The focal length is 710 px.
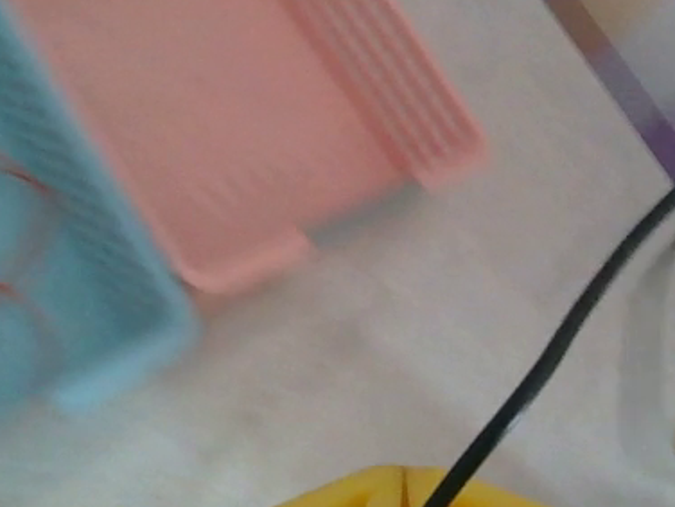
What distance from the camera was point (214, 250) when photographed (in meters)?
0.417

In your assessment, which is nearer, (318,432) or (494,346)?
(318,432)

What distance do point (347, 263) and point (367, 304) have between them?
2.9 centimetres

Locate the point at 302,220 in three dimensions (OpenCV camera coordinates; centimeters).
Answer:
(-2.1, -2.1, 44.7)

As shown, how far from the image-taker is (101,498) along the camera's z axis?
348mm

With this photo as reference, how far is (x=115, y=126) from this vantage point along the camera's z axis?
16.83 inches

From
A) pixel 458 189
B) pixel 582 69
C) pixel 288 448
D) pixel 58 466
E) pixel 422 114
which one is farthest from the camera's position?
pixel 582 69

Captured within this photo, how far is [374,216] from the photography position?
0.372m

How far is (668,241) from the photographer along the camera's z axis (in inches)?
22.34

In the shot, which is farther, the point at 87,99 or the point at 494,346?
the point at 494,346

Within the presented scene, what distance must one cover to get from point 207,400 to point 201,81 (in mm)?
206

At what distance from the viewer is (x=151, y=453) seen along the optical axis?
14.31 inches

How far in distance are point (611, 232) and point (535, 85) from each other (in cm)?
14.3

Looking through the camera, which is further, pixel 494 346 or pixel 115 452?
pixel 494 346

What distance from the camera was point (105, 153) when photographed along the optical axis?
330mm

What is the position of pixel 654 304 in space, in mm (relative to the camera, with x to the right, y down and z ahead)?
(247, 40, 531)

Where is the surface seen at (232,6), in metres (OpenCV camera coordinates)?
(-0.073, -0.173, 0.497)

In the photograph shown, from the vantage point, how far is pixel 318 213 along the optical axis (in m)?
0.453

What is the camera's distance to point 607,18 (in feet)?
2.215

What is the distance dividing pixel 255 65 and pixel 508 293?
0.234 meters

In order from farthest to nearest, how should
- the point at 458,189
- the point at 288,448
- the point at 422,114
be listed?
the point at 458,189 → the point at 422,114 → the point at 288,448

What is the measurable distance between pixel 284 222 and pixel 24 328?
15.6 cm

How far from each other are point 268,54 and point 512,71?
21.8 cm
